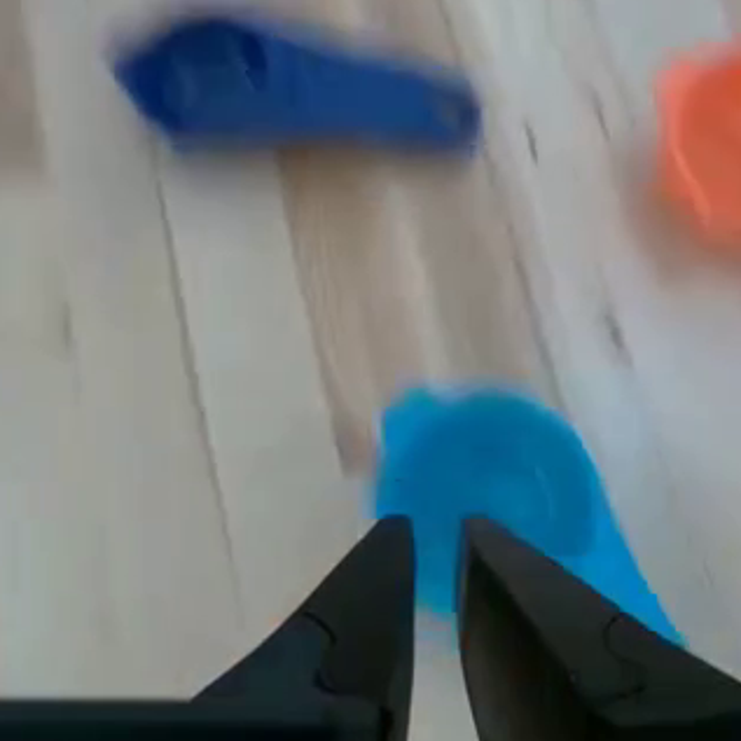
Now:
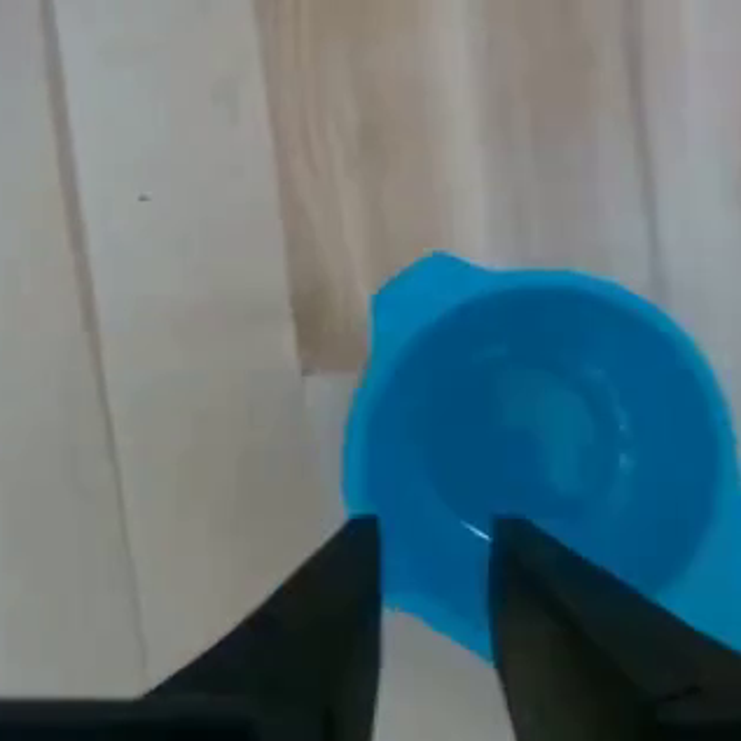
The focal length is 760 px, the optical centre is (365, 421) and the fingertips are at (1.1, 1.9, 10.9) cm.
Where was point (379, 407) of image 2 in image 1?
[394, 487]
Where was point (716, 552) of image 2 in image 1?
[599, 554]
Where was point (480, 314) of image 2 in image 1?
[445, 424]
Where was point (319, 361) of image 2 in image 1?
[354, 468]
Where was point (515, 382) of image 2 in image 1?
[476, 466]
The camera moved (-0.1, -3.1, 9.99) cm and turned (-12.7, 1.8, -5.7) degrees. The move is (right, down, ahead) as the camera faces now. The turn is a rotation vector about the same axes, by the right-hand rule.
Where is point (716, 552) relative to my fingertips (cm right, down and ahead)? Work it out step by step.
In image 1: (599, 554)
Lens distortion: small
Corrected for the turn = (599, 554) rotated by (12.7, -1.8, 5.7) degrees = (564, 405)
Disparity in x = 564 - 716 = -152 px
Pixels from centre = 564 - 365 = 199 px
Depth = (focal length · move right - pixels from centre · move ahead) / disparity = (760 · (-0.1) - 199 · 9.99) / (-152) = (-76 - 1988.01) / (-152) = -2064.01 / (-152) = 13.6 cm
Right of the camera = (x - centre x) · depth / focal length = (716 - 365) · 13.6 / 760 = 6.3 cm
Down from the camera = (y - centre y) · depth / focal length = (552 - 421) · 13.6 / 760 = 2.3 cm
Offset = (right, down, depth) - fingertips = (6.3, 2.3, 13.6) - (1.1, 1.9, 10.9) = (5.2, 0.4, 2.7) cm
Between the fingers? no
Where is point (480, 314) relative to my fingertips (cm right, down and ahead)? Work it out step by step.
In image 1: (445, 424)
Lens distortion: small
Corrected for the turn = (445, 424) rotated by (12.7, -1.8, 5.7) degrees = (430, 260)
Disparity in y = 260 - 314 = -54 px
Pixels from centre = 260 - 421 = -161 px
Depth = (focal length · move down - pixels from centre · move ahead) / disparity = (760 · (-3.1) - (-161) · 9.99) / (-54) = (-2356 - (-1608.39)) / (-54) = -747.61 / (-54) = 13.8 cm
Right of the camera = (x - centre x) · depth / focal length = (480 - 365) · 13.8 / 760 = 2.1 cm
Down from the camera = (y - centre y) · depth / focal length = (314 - 421) · 13.8 / 760 = -1.9 cm
Offset = (right, down, depth) - fingertips = (2.1, -1.9, 13.8) - (1.1, 1.9, 10.9) = (1.0, -3.8, 2.9) cm
Between the fingers? no
